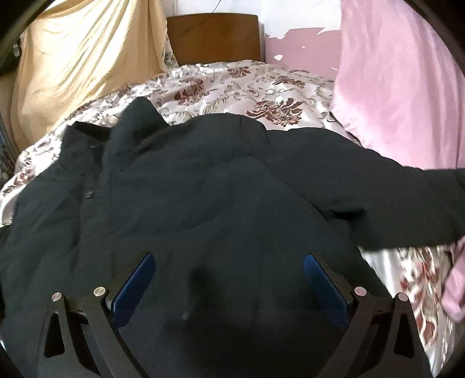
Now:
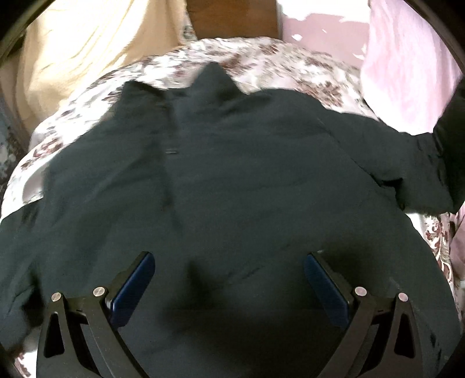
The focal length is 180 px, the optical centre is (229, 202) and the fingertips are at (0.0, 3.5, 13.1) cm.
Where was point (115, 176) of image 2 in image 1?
[47, 215]
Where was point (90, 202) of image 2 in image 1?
[32, 234]
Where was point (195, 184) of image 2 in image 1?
[99, 227]
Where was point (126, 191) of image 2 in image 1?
[52, 229]
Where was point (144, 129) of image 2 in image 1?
[77, 171]
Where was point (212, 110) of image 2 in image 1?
[126, 151]
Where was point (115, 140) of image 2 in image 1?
[56, 181]
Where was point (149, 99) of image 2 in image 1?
[86, 142]
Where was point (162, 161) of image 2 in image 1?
[81, 203]
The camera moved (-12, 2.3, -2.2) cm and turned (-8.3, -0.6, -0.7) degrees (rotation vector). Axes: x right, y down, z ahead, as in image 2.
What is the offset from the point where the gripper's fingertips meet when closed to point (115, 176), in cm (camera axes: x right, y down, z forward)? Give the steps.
Same point in image 1: (47, 215)
Lens distortion: too large to triangulate
Estimated depth ≈ 17.9 cm
Right of the camera ≈ -13.5 cm
Down from the camera ≈ -3.1 cm
Offset = (right, down, depth) − fingertips = (-13.5, -3.1, 17.9) − (0.0, 3.5, 13.1) = (-13.5, -6.6, 4.8) cm
Is that point where the fingertips would close? no
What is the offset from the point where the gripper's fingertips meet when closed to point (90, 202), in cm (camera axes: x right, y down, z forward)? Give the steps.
Same point in image 1: (32, 234)
Lens distortion: too large to triangulate
Estimated depth ≈ 15.9 cm
Right of the camera ≈ -15.9 cm
Down from the camera ≈ 0.0 cm
Offset = (right, down, depth) − fingertips = (-15.9, 0.0, 15.9) − (0.0, 3.5, 13.1) = (-15.9, -3.5, 2.8) cm
Is that point where the fingertips would close? no
